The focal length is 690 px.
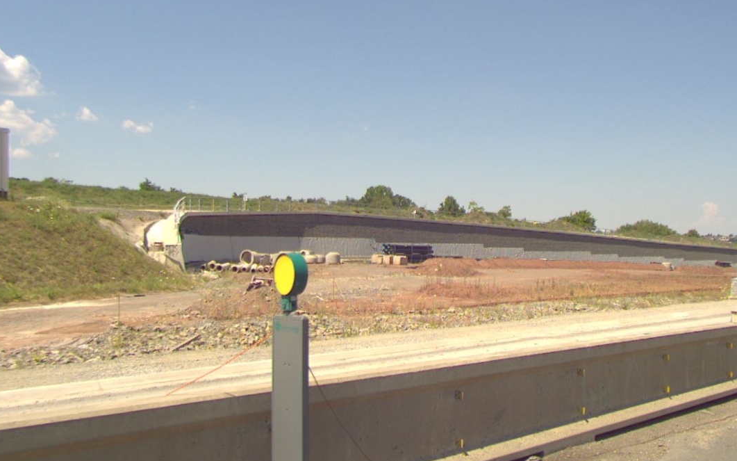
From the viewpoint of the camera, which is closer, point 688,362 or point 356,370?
point 688,362

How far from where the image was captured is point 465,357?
10.7 m

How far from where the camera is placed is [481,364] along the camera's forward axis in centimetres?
1004

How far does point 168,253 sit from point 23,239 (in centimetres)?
1315

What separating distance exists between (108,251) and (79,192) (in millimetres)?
35124

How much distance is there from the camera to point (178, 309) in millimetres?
20410

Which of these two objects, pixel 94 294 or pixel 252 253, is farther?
pixel 252 253

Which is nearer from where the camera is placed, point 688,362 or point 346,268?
point 688,362

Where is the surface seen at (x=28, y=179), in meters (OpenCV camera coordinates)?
(-29.12, -4.15, 59.97)

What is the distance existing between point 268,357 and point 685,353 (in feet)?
19.2

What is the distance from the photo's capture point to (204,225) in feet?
185

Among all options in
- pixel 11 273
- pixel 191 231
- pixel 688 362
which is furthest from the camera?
pixel 191 231

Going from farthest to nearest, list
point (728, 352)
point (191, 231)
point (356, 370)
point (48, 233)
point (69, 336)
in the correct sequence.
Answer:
point (191, 231)
point (48, 233)
point (69, 336)
point (356, 370)
point (728, 352)

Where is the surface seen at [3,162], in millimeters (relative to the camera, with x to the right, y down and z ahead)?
(-16919, -3006, 32514)

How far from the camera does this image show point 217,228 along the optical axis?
58424 millimetres

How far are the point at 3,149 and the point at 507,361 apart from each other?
97.6 ft

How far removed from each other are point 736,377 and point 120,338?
11370mm

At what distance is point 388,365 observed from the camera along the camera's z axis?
9.83 meters

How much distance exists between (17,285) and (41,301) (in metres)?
2.00

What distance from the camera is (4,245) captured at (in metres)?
26.0

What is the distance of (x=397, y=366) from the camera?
31.7ft

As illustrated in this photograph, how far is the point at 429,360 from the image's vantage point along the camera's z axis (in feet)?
33.5

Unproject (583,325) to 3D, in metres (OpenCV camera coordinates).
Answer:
(5.26, 2.22, 16.66)
